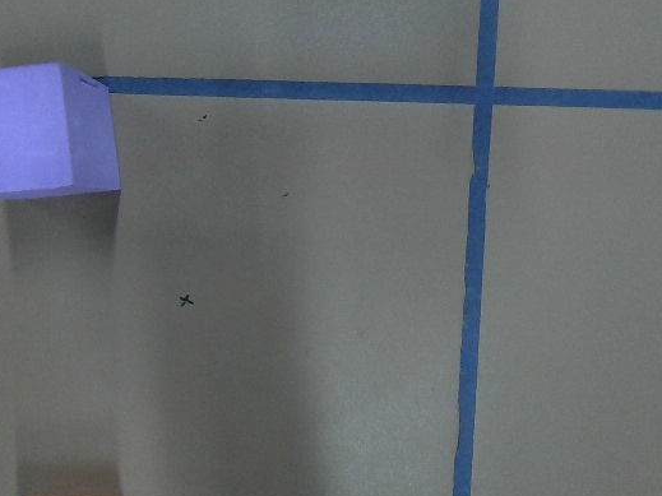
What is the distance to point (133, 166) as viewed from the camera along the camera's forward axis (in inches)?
13.35

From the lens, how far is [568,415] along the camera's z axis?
343 millimetres

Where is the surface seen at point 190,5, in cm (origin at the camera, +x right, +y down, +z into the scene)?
(-8.0, -13.8, 33.2)

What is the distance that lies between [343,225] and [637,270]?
0.549 feet

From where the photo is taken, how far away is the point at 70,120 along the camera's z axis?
0.930 feet

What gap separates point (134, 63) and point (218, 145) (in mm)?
68

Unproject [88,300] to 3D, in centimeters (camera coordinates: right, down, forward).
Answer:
(-14.3, 3.1, 34.5)

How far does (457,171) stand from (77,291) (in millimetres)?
232

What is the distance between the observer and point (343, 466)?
0.349m

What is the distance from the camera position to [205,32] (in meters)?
0.332

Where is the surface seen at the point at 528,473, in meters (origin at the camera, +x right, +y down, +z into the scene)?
(0.114, 0.131, 0.346)

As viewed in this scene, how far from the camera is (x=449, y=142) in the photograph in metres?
0.334

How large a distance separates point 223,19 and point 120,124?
8.4 cm

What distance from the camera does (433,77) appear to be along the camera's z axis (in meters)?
0.331

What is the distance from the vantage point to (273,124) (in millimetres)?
335

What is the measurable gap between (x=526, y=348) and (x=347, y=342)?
0.335ft

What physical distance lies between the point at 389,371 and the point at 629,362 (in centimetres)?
13.6

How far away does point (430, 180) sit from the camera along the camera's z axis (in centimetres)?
33.5
